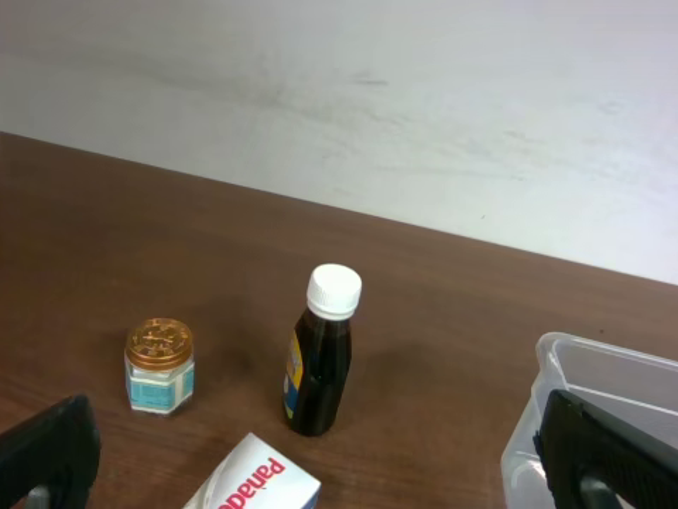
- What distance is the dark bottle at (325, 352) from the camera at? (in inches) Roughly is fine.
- 11 inches from the camera.
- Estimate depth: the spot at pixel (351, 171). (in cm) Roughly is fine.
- I'd estimate 62 centimetres.
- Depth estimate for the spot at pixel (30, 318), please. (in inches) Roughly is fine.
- That's 13 inches.
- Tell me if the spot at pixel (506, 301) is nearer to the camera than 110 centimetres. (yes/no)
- yes
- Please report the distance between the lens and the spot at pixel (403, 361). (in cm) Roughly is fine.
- Depth: 38 centimetres.
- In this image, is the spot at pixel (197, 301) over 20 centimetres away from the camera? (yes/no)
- yes
